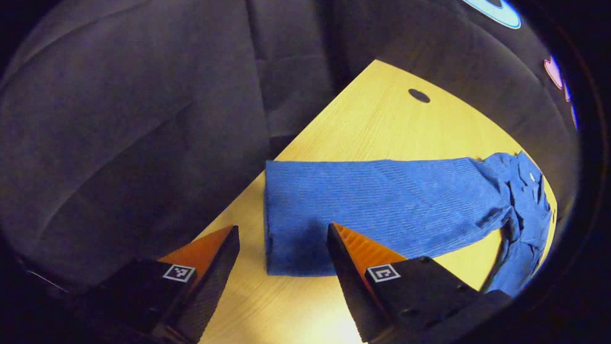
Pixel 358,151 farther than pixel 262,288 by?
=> Approx. 104 millimetres.
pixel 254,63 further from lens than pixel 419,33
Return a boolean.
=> True
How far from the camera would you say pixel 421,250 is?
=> Approx. 157 millimetres.
